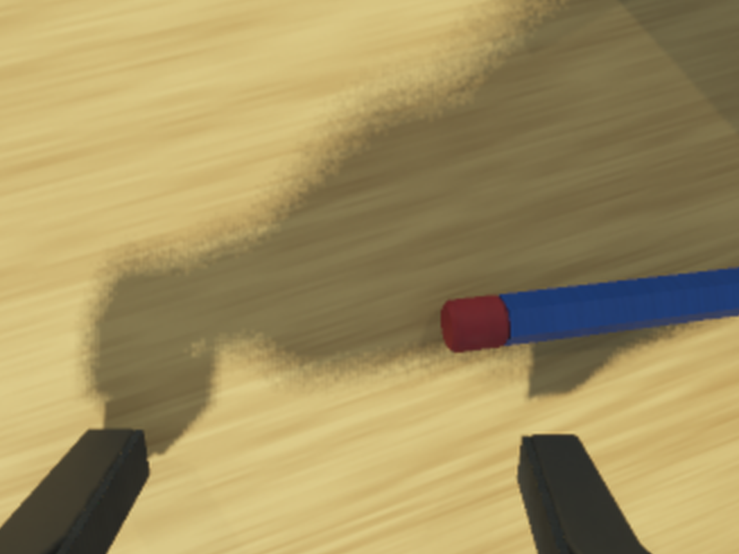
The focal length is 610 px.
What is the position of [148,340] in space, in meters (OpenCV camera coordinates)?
(-0.043, 0.012, 0.120)

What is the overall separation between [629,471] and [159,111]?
0.127m

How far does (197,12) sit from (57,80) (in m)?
0.029

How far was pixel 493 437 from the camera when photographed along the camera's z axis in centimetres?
13.2

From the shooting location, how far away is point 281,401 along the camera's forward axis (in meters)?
0.124

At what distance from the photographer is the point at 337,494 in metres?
0.128

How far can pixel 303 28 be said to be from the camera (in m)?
0.120

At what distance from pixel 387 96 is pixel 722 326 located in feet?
0.307

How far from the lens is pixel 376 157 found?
12.4 cm

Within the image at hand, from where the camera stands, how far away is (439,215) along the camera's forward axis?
127 mm

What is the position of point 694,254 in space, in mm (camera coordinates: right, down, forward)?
(75, -5, 136)

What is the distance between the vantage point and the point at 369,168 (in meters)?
0.124

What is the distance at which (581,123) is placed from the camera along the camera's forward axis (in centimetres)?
13.0

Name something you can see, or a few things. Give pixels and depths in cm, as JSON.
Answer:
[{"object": "pencil", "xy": [663, 301], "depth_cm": 12.4}]
